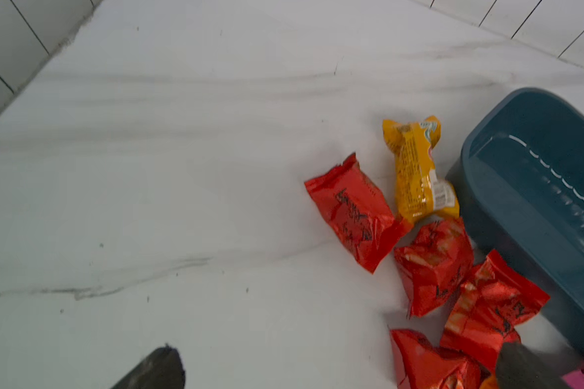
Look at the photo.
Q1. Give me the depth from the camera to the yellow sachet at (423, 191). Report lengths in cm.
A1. 28.4 cm

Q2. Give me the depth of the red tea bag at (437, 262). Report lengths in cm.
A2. 25.5 cm

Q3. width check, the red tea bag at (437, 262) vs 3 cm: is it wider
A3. Yes

